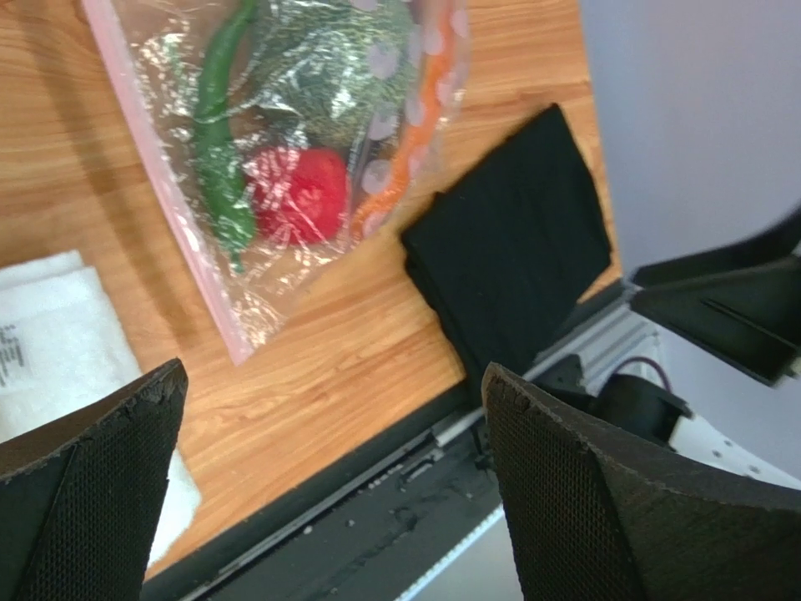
From the viewpoint of someone looking out from the camera, is the green pepper seen at (218,164) on their left or right?
=> left
Using clock directions with 12 straight ahead, is the green pepper seen at (218,164) nearer 3 o'clock or 9 o'clock for someone behind the camera facing the same way?
=> 9 o'clock
